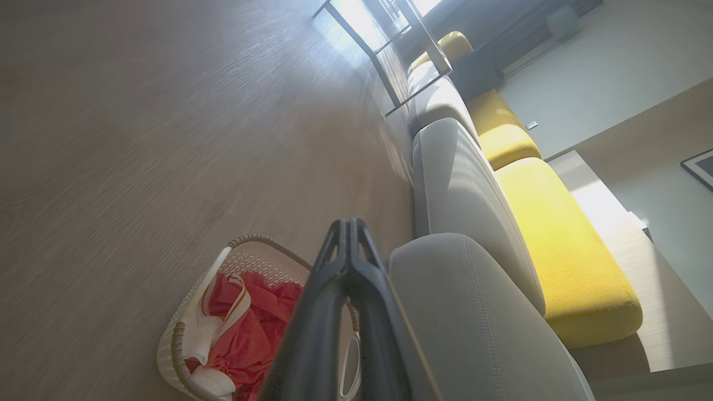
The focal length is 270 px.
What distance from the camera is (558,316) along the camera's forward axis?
1229mm

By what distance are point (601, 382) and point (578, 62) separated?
2991 mm

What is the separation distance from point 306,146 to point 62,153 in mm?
603

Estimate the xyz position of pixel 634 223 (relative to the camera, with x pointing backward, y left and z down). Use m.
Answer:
(-1.635, -1.762, 0.202)

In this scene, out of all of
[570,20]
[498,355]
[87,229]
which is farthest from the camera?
[570,20]

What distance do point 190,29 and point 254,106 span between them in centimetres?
27.5

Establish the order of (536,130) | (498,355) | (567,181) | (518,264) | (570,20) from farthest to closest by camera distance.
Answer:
(570,20)
(536,130)
(567,181)
(518,264)
(498,355)

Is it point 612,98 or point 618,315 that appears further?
point 612,98

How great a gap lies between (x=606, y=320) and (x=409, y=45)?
297.1 centimetres

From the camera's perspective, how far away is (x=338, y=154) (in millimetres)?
1055

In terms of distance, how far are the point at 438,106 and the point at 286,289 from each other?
5.495ft

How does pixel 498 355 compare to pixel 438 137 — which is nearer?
pixel 498 355

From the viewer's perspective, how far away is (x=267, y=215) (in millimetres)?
671

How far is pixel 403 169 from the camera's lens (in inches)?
59.40

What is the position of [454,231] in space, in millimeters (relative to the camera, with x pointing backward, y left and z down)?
(-1016, -372, 150)

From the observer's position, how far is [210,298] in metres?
0.431

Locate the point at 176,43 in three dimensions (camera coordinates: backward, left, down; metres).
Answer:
(-0.703, 0.470, -0.392)

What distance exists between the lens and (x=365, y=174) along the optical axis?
1.149 m

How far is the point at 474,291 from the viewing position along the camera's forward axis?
0.585 meters

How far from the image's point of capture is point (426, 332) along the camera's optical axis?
0.576 m

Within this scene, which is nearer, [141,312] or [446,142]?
[141,312]

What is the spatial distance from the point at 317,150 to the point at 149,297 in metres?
0.662

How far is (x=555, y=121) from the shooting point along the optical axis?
7.956 feet
